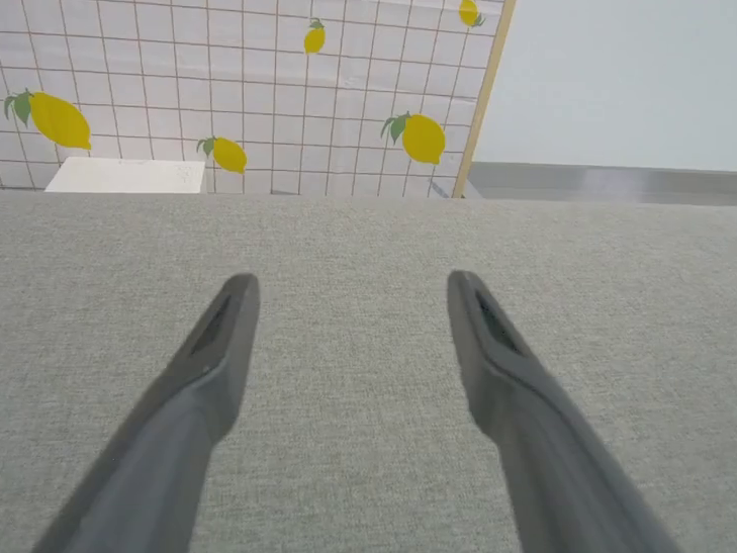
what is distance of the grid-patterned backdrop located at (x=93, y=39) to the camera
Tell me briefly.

About 673 mm from the camera.

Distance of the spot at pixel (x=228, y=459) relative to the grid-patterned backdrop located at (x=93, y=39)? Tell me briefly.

The distance is about 735 mm.

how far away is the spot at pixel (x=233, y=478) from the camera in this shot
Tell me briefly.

Approximately 173 mm.

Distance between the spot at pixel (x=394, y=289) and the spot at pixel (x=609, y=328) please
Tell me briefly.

115 mm or so.

